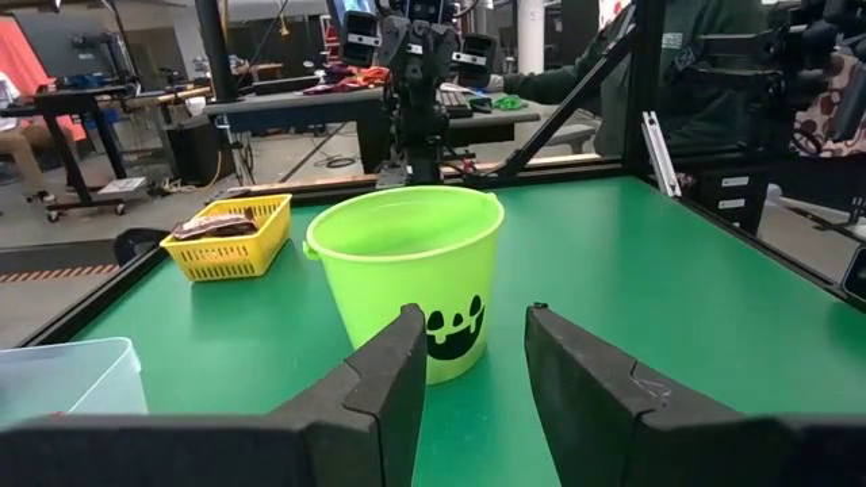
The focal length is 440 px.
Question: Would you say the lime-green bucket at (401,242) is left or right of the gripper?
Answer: left

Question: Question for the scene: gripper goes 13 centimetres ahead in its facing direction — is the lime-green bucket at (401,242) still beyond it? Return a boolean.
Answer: True

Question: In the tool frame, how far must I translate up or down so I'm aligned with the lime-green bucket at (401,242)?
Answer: Down: 8.0 centimetres

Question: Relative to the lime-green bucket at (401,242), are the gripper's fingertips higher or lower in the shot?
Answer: Lower

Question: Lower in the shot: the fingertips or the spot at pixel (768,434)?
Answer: The spot at pixel (768,434)

